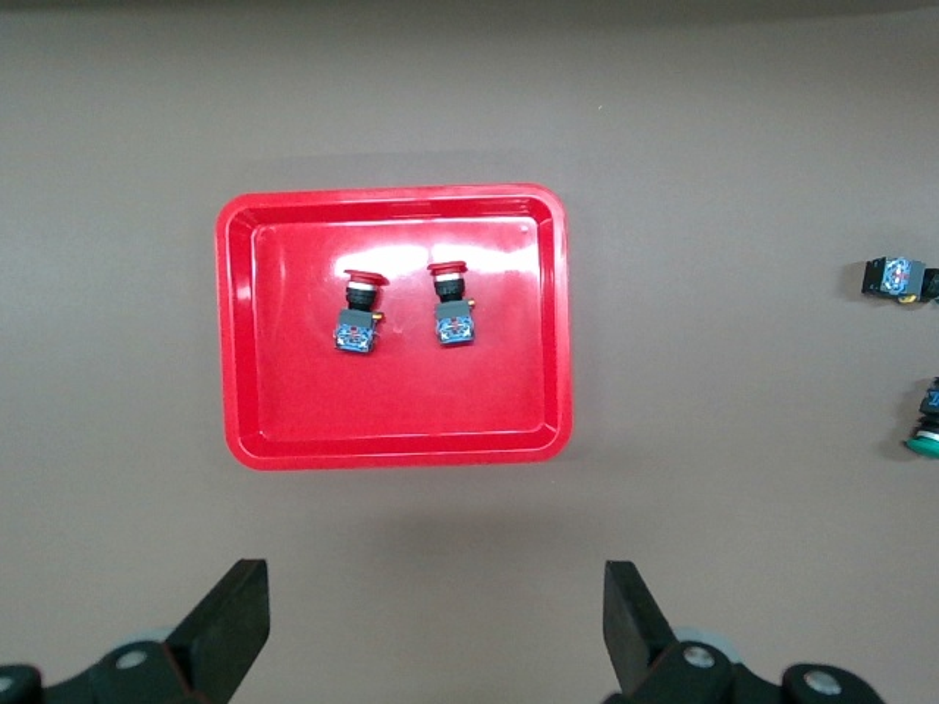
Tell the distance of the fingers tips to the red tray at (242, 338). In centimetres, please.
Distance is 44.7 centimeters.
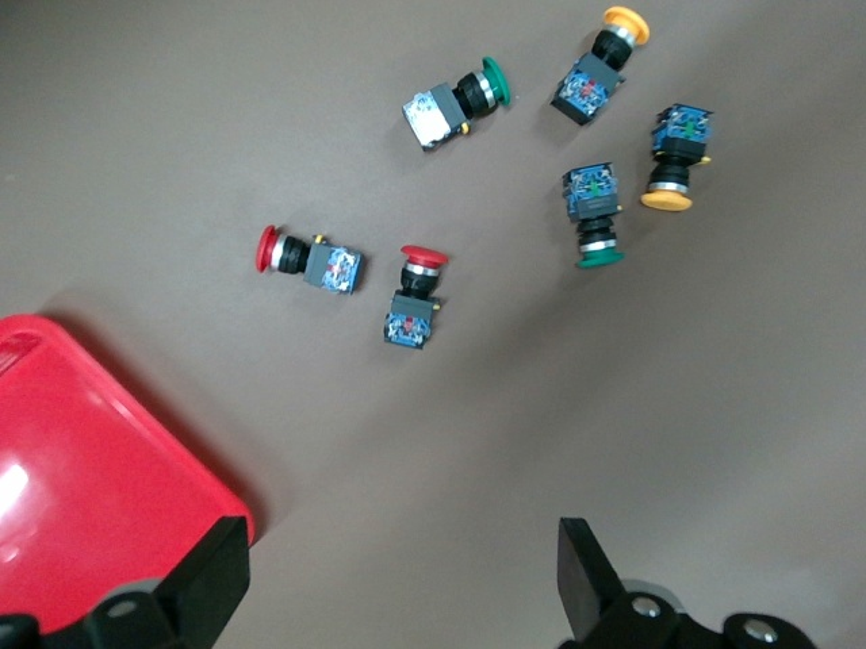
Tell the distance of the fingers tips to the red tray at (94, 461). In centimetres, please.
Distance is 40.2 centimeters.
